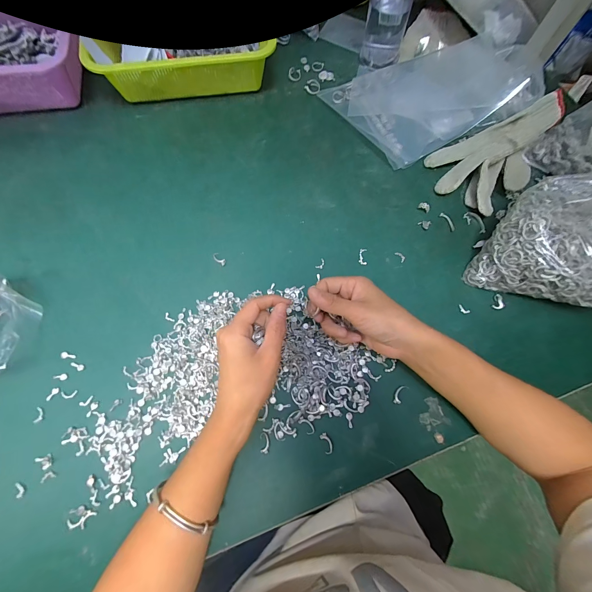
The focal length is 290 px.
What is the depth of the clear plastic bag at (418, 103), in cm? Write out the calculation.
Endpoints: (346, 120), (522, 46)
True size ≈ 29.4 cm
Apparent size = √((522 − 346)² + (120 − 46)²) = 191 px
Depth = focal length × true size / apparent size = 290 × 29.4 / 191 = 44.6 cm
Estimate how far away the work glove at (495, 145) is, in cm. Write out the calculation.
Endpoints: (426, 168), (567, 95)
True size ≈ 22.1 cm
Apparent size = √((567 − 426)² + (168 − 95)²) = 159 px
Depth = focal length × true size / apparent size = 290 × 22.1 / 159 = 40.3 cm
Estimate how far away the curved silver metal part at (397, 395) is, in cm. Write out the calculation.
Endpoints: (403, 385), (395, 403)
True size ≈ 2.2 cm
Apparent size = √((403 − 395)² + (403 − 385)²) = 20 px
Depth = focal length × true size / apparent size = 290 × 2.2 / 20 = 31.9 cm
